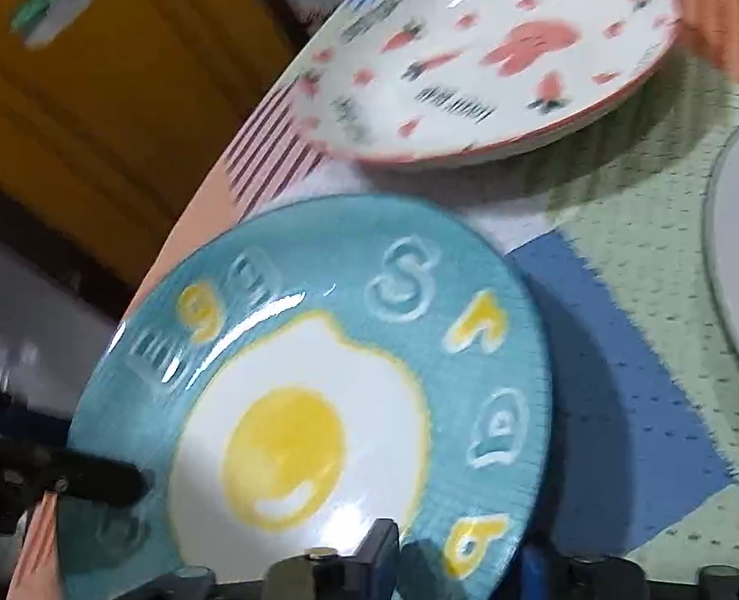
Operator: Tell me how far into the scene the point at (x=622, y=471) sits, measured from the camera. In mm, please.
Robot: 165
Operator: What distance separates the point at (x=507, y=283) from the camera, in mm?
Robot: 186
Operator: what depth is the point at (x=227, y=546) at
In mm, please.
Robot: 202
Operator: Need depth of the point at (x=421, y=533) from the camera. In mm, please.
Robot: 165
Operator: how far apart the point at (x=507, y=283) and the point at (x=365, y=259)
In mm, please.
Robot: 69
